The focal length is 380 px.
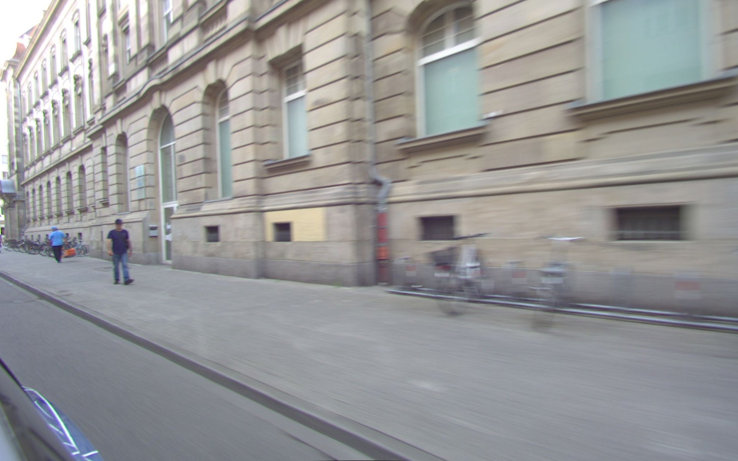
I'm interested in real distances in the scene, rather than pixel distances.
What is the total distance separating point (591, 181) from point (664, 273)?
154 centimetres

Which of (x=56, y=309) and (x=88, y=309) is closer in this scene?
(x=88, y=309)

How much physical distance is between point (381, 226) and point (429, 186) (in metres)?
1.31

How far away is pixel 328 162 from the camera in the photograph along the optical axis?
29.1ft

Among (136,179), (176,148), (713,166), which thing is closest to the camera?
(713,166)

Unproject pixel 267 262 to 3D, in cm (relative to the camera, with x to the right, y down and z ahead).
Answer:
(-252, 84, 1007)

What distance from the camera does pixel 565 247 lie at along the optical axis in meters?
5.37

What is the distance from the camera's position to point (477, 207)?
6.93 meters

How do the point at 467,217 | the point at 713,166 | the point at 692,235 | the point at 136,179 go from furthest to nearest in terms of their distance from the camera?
the point at 136,179
the point at 467,217
the point at 692,235
the point at 713,166

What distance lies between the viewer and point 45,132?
32.2 m

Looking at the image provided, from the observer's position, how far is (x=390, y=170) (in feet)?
27.9

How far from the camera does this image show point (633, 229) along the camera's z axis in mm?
5589

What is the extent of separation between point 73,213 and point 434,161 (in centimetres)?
2864

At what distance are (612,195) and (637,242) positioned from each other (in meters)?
0.73

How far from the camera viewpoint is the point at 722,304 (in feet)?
15.7

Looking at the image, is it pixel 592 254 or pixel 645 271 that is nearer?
pixel 645 271

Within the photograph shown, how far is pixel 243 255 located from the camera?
1037 cm

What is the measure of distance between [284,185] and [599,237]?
715 cm

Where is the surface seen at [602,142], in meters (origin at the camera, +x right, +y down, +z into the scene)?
(3.68, -1.29, 5.89)

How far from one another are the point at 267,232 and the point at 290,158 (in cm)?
204

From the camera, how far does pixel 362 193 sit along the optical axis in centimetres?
833

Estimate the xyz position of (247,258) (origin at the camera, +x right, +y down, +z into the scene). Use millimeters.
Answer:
(-3094, 756, 10273)

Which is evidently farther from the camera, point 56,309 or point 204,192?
point 204,192
